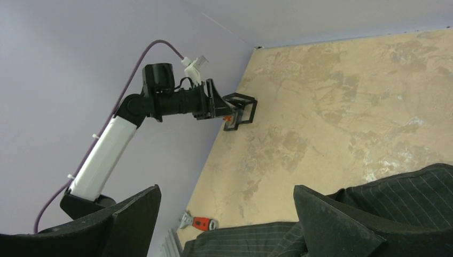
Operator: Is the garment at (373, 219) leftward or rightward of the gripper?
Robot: I'm going with right.
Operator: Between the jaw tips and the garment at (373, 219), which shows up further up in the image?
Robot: In the image, the jaw tips appear further up.
